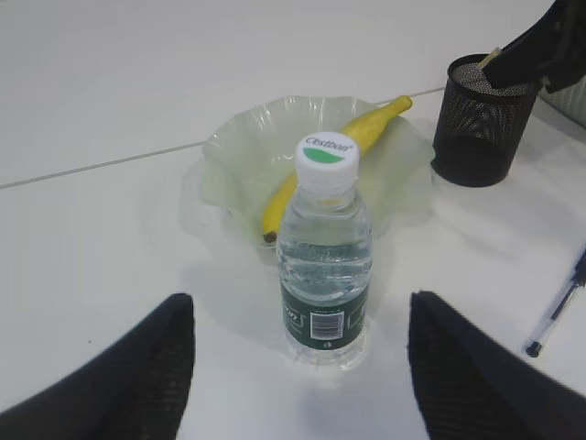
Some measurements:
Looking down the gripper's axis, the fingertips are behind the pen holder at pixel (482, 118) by 30.7 centimetres.
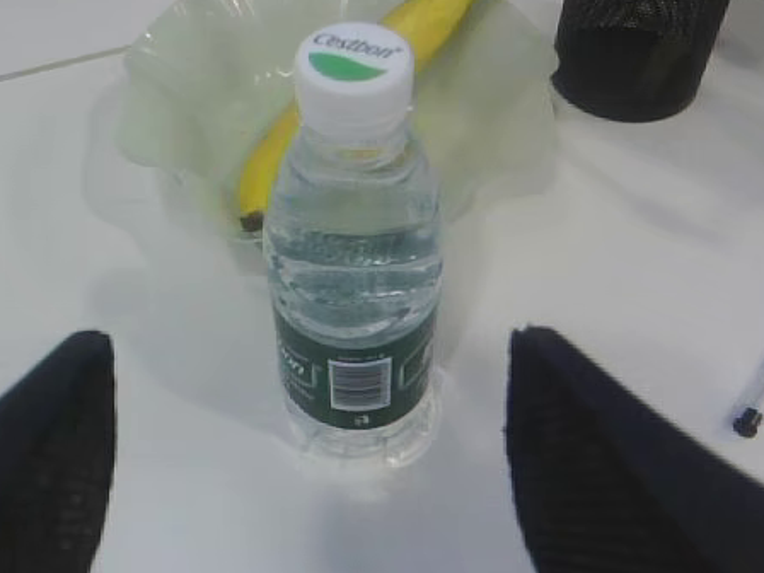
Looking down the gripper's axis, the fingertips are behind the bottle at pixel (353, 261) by 12.2 centimetres.
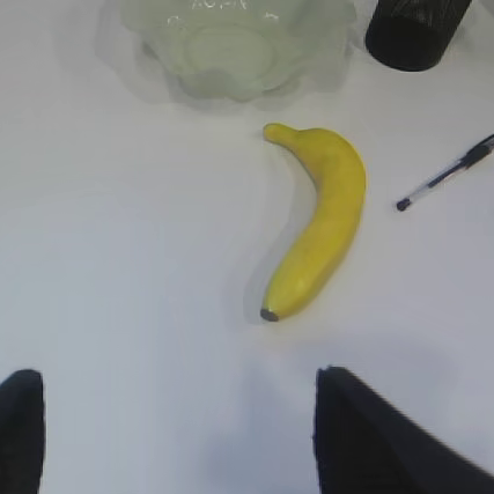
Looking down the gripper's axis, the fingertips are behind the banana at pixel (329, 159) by 35.8 centimetres.
